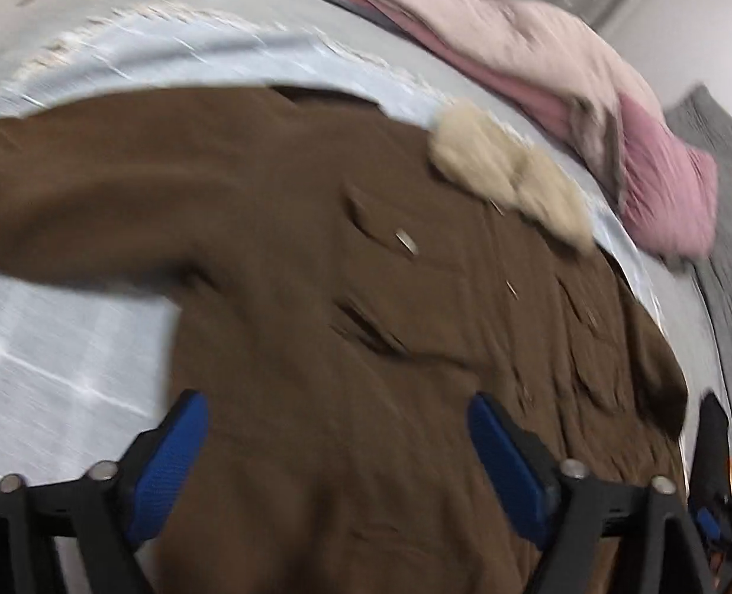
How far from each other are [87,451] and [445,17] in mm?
816

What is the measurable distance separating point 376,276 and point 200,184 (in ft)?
0.430

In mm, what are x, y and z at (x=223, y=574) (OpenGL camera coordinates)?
(-65, -133, -126)

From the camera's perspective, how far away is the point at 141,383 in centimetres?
16.4

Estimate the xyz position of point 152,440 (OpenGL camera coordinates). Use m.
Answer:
(-0.054, -0.036, -0.075)

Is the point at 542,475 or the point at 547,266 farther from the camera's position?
the point at 547,266

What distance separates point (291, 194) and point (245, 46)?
231 millimetres

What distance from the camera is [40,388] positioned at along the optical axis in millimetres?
131

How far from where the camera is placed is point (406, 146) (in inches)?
12.64

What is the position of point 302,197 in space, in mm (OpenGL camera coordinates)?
(-43, 69, -241)

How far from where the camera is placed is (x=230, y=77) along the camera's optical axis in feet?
0.916

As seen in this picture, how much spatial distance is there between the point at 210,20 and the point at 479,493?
538mm

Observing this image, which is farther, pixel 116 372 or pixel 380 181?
pixel 380 181

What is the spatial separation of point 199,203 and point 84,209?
7.4 cm

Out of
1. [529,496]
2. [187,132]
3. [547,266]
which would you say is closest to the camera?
[529,496]

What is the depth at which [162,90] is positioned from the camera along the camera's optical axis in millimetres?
221

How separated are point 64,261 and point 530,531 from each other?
247mm

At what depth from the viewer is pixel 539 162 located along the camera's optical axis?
39.3 cm

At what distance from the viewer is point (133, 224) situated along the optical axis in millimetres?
177

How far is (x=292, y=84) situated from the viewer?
12.00 inches

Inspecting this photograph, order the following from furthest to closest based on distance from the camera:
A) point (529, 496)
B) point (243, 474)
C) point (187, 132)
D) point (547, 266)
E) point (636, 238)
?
point (636, 238), point (547, 266), point (187, 132), point (243, 474), point (529, 496)

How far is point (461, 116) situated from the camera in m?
0.351

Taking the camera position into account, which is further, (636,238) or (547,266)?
(636,238)
